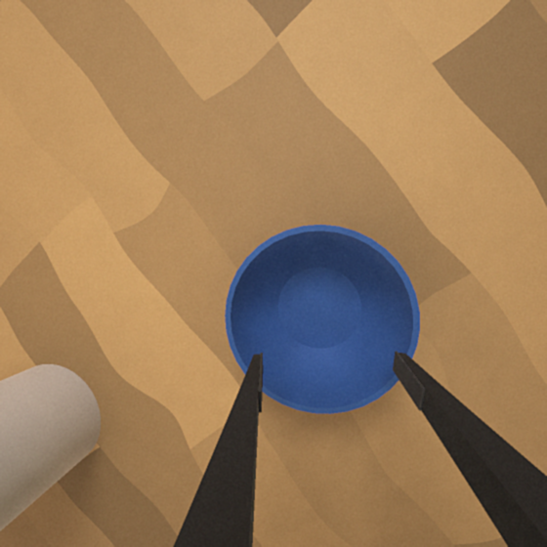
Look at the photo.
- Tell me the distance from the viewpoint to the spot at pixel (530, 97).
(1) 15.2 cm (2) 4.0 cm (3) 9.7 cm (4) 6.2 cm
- 1
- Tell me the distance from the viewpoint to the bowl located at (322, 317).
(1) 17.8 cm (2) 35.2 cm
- 1
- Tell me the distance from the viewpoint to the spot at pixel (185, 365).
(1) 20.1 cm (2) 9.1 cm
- 1
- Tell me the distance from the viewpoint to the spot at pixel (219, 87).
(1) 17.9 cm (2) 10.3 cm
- 1
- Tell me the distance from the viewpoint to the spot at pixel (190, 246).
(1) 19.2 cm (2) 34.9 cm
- 1
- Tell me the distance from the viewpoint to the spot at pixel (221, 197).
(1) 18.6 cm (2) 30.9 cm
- 1
